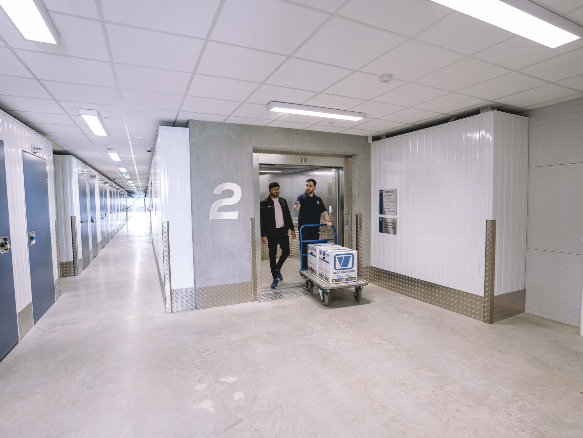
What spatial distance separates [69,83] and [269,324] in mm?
3704

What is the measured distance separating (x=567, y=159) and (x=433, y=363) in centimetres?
339

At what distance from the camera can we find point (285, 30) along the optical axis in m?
2.37

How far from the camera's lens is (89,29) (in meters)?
2.32

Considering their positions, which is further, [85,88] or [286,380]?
[85,88]

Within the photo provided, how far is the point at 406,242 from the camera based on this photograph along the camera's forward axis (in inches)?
217

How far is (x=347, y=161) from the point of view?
633 cm

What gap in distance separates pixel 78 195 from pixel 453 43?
8.86 meters

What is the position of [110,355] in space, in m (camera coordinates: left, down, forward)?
(2.03, 1.54, 3.51)

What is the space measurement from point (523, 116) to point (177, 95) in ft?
15.9

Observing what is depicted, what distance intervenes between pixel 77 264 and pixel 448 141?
870 cm

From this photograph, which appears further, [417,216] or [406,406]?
[417,216]

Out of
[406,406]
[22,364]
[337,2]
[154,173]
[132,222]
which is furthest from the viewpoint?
[132,222]

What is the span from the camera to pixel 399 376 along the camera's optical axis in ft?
9.56

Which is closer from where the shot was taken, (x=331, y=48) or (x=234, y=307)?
(x=331, y=48)

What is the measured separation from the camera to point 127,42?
8.23 feet

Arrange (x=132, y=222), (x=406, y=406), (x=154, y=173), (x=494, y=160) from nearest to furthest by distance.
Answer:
1. (x=406, y=406)
2. (x=494, y=160)
3. (x=154, y=173)
4. (x=132, y=222)

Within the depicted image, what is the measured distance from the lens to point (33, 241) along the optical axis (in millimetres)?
4730

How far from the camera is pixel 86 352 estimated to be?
11.9ft

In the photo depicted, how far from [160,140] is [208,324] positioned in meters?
2.89

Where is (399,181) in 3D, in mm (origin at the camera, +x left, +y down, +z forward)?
(-2021, -689, 5604)

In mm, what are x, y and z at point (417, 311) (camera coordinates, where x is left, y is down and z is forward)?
(-1975, 1439, 4710)

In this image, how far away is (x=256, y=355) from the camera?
342 centimetres
